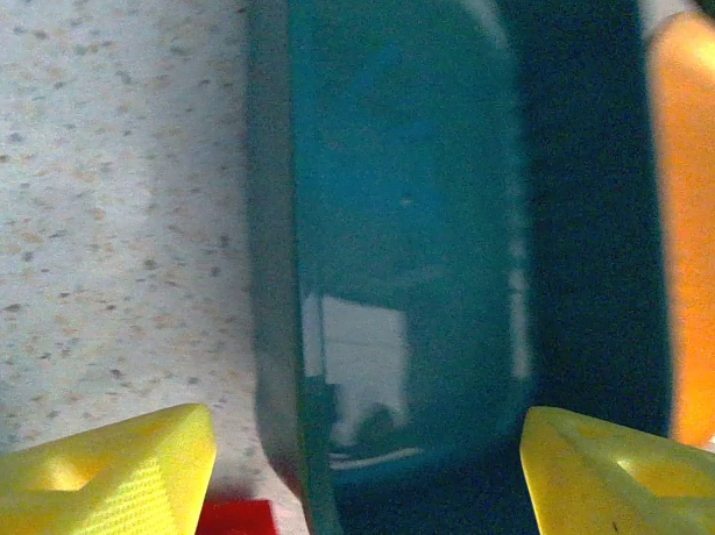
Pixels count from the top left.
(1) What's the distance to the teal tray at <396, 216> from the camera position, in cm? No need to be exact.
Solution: 20 centimeters
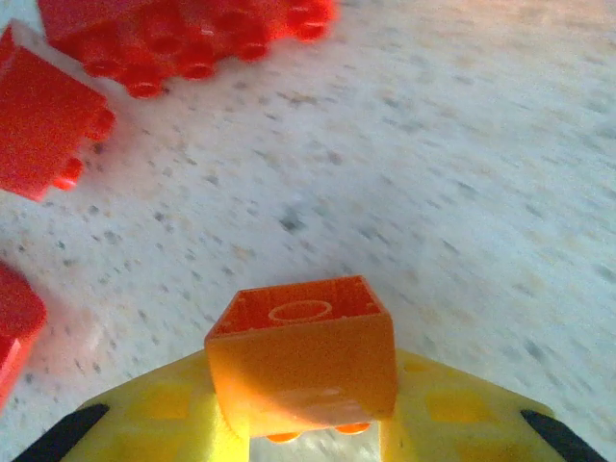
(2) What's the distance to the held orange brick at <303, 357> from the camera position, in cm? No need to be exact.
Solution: 6 centimeters
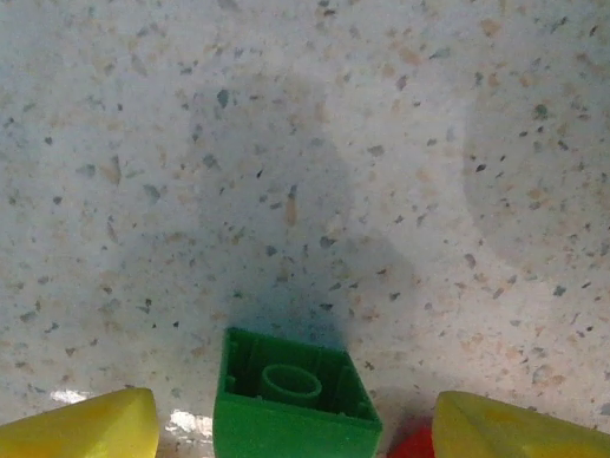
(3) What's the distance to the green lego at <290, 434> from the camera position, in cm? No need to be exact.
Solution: 8 centimeters
